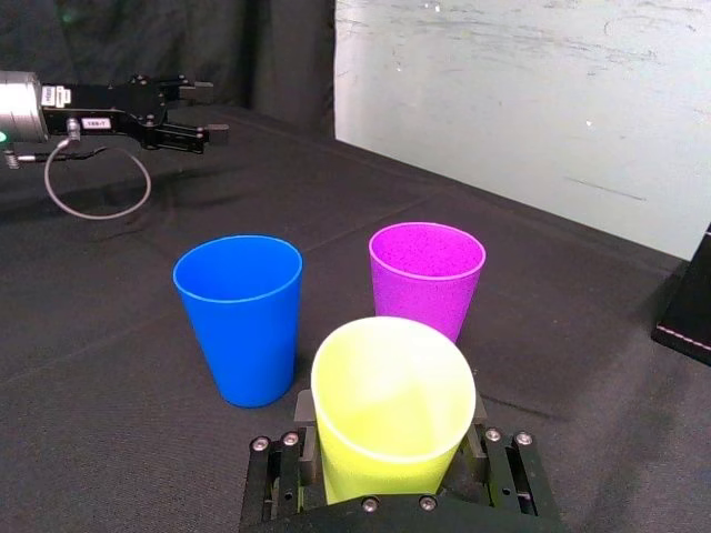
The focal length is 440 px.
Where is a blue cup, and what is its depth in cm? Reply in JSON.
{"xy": [242, 317], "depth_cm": 20.0}
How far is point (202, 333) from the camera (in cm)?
21.4
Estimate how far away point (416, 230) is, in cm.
27.5
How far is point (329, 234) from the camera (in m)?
0.424
